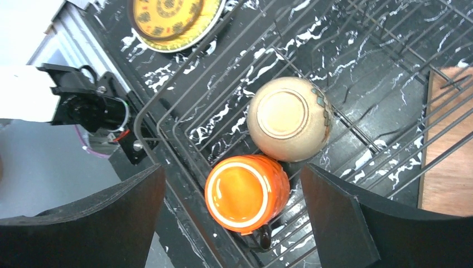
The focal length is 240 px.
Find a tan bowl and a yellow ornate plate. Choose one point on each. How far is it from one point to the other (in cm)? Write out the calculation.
Tan bowl: at (289, 113), depth ≈ 27.3 cm
Yellow ornate plate: at (162, 18), depth ≈ 42.7 cm
Difference across the image ≈ 26.6 cm
Depth difference = 42.7 − 27.3 = 15.4 cm
Total distance = √(difference across the image² + depth difference²) = √(26.6² + 15.4²) = 30.7 cm
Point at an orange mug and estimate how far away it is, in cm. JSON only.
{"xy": [247, 185], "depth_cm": 26.1}
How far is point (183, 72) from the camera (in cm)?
43.0
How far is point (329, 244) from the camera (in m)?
0.105
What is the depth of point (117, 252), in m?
0.089
